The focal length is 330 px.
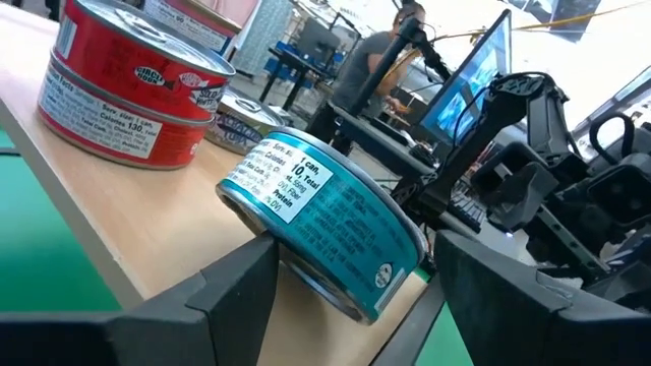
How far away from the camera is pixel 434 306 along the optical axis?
0.487 ft

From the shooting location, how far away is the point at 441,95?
1034 millimetres

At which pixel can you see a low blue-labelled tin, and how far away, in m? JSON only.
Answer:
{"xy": [244, 120], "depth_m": 0.262}

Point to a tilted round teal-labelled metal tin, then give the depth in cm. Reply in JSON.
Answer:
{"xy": [324, 220], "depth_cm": 10.0}

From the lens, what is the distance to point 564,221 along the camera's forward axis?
0.977 feet

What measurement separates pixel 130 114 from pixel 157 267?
0.262 feet

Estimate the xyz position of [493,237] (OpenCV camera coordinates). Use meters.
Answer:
(0.567, 0.176, 1.124)

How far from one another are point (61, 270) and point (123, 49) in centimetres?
21.4

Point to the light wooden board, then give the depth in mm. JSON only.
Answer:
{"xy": [82, 212], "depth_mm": 130}

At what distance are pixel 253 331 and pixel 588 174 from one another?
1.289ft

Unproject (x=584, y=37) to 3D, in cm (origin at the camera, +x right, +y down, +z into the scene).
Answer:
(241.1, -140.4, 307.0)

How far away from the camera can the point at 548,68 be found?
10.789 feet

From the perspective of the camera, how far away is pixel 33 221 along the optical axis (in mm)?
288

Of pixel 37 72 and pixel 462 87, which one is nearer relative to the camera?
pixel 37 72

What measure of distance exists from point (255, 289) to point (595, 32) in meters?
4.098

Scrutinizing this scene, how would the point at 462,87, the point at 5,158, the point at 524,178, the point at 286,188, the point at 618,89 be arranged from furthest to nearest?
the point at 618,89 → the point at 462,87 → the point at 5,158 → the point at 524,178 → the point at 286,188

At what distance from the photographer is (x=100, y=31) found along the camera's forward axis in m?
0.145

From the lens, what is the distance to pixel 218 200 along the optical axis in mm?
194

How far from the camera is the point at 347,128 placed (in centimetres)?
118.0

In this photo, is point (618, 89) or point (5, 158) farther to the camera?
point (618, 89)
